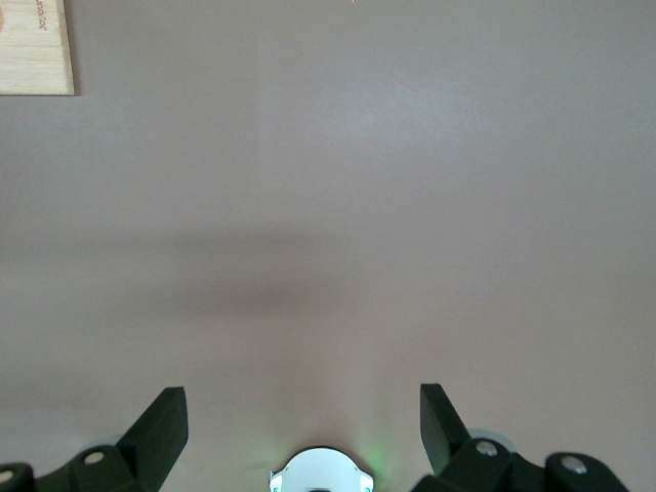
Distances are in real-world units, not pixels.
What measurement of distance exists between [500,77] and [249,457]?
0.767m

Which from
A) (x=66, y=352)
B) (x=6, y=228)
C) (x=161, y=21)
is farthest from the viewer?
(x=66, y=352)

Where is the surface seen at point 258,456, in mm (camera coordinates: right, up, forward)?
(-132, -384, 723)

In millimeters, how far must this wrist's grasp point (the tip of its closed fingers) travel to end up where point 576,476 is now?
100

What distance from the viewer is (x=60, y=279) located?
25.66 inches

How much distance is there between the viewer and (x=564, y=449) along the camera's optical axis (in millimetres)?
717

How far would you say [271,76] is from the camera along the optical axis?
0.584m

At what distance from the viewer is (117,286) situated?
25.76 inches

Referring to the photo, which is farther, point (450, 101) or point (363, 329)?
point (363, 329)

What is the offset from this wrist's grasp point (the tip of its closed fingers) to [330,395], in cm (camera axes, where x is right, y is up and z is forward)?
(1.1, -20.0, 53.2)

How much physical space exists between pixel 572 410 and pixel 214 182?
73.1 cm

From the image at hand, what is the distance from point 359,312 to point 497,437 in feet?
1.151

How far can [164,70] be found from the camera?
583 mm

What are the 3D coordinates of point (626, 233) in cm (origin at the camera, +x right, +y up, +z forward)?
(47.7, 2.3, 63.2)

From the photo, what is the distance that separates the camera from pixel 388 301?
2.161ft

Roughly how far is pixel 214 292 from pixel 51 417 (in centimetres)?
39.1

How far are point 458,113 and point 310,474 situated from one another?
2.093ft

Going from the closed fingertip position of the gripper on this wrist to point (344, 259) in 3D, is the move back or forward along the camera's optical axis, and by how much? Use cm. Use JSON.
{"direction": "forward", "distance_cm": 48.0}

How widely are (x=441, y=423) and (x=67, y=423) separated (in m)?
0.824

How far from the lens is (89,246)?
25.20 inches

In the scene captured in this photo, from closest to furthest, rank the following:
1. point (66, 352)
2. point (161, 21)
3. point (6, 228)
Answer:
1. point (161, 21)
2. point (6, 228)
3. point (66, 352)

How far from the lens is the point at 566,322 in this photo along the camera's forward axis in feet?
2.182

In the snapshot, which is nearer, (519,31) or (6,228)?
(519,31)

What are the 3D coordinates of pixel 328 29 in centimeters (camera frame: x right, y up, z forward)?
(-0.3, 31.6, 57.0)

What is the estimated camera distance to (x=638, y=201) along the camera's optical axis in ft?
2.038

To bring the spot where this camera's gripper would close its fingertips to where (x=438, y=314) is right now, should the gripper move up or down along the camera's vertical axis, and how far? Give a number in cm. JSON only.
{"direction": "down", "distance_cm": 5.2}
